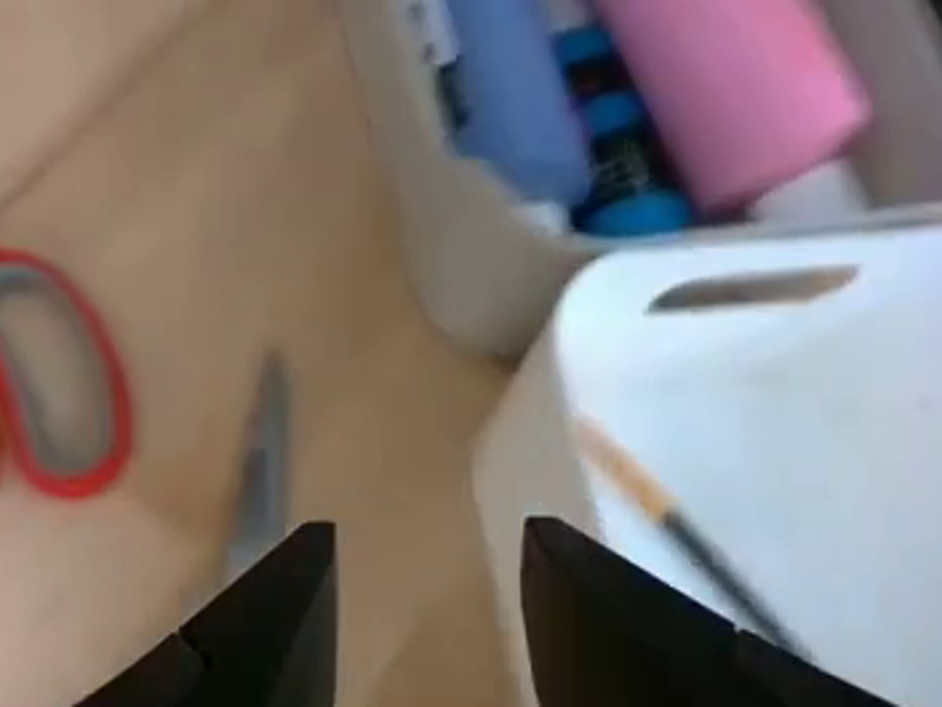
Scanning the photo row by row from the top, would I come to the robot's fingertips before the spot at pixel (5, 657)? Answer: Yep.
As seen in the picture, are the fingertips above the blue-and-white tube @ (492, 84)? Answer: Nope.
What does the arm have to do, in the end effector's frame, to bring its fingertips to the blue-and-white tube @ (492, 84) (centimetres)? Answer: In the end effector's own frame, reaching the blue-and-white tube @ (492, 84) takes a move of 2.3 cm to the right, 6.0 cm up and 15.6 cm forward.
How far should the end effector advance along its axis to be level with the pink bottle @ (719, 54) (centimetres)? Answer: Ignoring sideways offset, the pink bottle @ (719, 54) is ahead of the fingertips along the gripper's pointing direction by 16.0 cm.
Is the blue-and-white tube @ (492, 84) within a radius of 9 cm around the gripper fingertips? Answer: nope
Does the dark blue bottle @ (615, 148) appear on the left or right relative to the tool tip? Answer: With the gripper as reference, the dark blue bottle @ (615, 148) sits to the right.
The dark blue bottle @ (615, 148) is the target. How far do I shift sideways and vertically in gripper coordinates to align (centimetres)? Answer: In the gripper's own frame, pointing the fingers straight at the dark blue bottle @ (615, 148) calls for a shift of 6.3 cm to the right and 4.2 cm up.
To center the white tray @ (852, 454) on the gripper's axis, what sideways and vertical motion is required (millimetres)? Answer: The in-plane displacement from the gripper axis to the white tray @ (852, 454) amounts to 137 mm to the right and 45 mm down.
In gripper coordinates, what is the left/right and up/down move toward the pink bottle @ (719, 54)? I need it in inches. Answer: The in-plane displacement from the gripper axis to the pink bottle @ (719, 54) amounts to 3.4 in to the right and 2.7 in up.
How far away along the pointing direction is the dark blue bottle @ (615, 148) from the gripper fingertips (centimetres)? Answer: The remaining forward travel before the fingers are even with the dark blue bottle @ (615, 148) is 17.2 cm.
